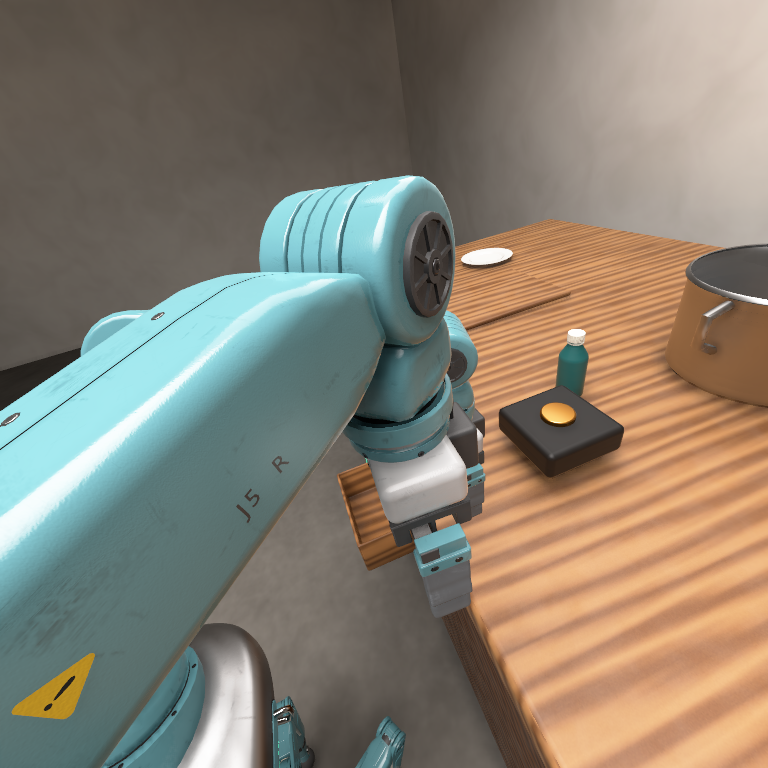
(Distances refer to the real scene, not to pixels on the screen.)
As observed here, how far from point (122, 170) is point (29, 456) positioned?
526.6cm

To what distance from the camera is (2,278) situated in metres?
3.996

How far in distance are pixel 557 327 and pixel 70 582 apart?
1.211m

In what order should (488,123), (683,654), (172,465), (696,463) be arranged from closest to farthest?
(172,465)
(683,654)
(696,463)
(488,123)

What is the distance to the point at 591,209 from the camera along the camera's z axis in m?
2.347

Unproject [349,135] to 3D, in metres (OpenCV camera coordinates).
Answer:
(-0.426, -3.071, 4.366)

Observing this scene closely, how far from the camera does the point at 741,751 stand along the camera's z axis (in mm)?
363

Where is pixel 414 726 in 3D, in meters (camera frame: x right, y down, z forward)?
(0.093, 1.046, 1.079)

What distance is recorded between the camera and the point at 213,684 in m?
0.461

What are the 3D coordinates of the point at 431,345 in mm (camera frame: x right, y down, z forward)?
(23, -19, 171)

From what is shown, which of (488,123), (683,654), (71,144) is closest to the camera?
(683,654)

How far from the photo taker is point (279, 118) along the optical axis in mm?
4071

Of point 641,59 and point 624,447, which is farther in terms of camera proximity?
point 641,59

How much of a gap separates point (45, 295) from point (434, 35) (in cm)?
508.2

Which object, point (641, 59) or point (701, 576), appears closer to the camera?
point (701, 576)

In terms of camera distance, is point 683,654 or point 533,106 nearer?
point 683,654

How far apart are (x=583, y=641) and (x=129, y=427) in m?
0.595

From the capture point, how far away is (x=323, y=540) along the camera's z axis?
165.3cm

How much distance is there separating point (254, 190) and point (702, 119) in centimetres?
424.3

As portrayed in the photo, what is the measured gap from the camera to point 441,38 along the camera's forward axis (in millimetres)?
3218

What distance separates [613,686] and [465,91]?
4.057 metres

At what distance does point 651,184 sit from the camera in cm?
194.3

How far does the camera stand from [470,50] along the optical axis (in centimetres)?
291.9
